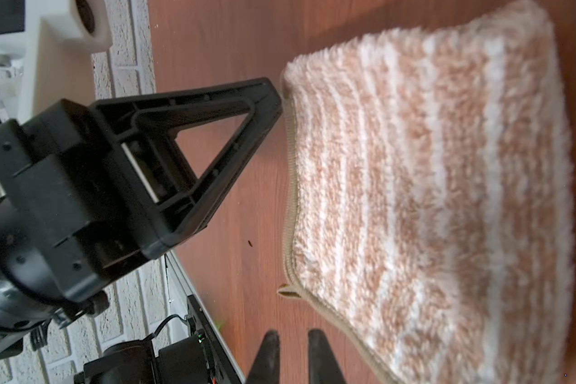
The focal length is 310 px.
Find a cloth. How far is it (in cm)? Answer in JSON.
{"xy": [428, 224], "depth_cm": 10.8}
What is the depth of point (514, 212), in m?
0.088
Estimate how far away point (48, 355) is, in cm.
64.9
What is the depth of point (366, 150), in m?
0.128
